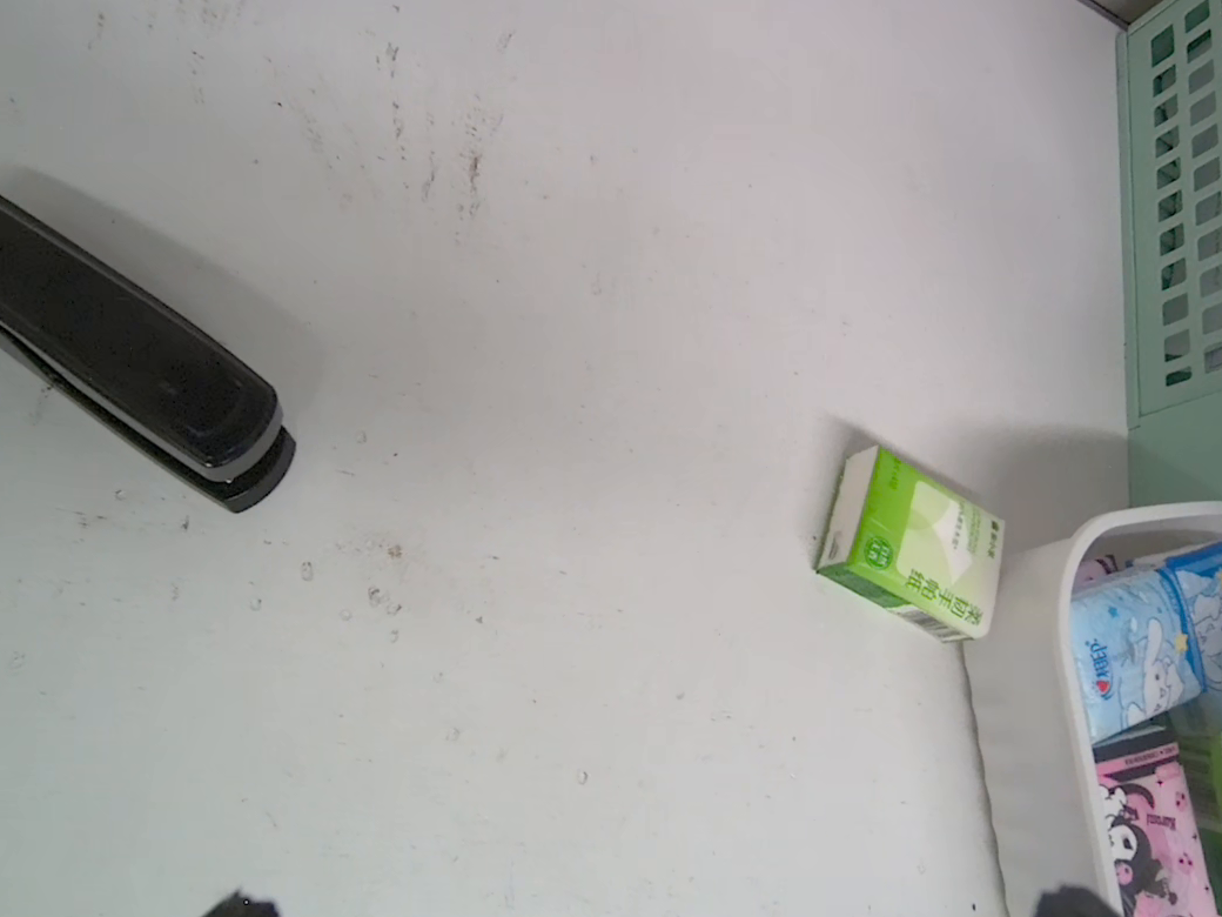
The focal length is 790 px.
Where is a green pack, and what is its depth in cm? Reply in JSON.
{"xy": [914, 547], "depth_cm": 32.4}
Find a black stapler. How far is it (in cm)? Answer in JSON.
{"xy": [92, 332], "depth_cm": 21.1}
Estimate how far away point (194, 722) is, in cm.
23.5
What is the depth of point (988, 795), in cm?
34.6
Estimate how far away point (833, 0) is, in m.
0.412
